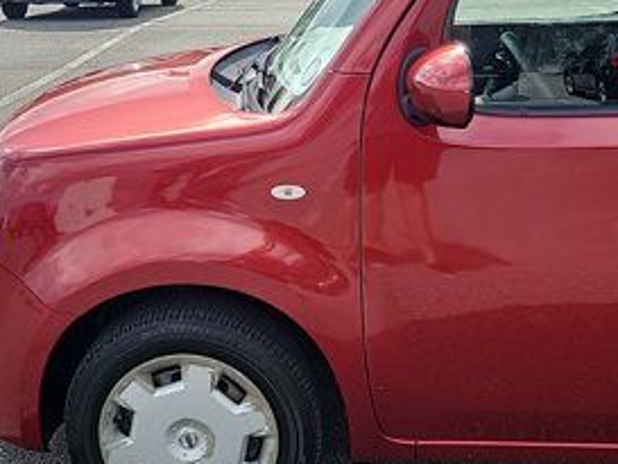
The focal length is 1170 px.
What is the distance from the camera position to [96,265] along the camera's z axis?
2.90 m

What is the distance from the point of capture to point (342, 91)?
2.82 metres

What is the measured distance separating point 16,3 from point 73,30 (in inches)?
61.0

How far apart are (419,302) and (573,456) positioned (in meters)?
0.59

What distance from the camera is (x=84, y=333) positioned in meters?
3.06

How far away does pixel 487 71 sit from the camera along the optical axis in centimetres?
292

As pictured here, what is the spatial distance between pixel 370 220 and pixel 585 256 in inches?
20.3

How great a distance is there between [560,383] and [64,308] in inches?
49.2

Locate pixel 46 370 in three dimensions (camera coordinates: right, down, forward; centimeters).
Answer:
(-69, 36, 303)

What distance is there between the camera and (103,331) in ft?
9.92

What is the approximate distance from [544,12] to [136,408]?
1.50 meters

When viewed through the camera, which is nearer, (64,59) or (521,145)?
(521,145)

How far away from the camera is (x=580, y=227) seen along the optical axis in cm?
281

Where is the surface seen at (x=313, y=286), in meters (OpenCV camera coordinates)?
(0.01, 0.13, 2.86)

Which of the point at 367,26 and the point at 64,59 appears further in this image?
the point at 64,59

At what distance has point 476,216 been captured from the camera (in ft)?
9.21

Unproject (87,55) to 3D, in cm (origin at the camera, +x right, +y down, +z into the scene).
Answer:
(-243, -193, 1261)

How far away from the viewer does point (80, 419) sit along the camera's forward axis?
118 inches

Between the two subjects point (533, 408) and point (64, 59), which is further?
point (64, 59)

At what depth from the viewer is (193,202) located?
2869 millimetres

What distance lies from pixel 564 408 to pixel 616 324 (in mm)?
257
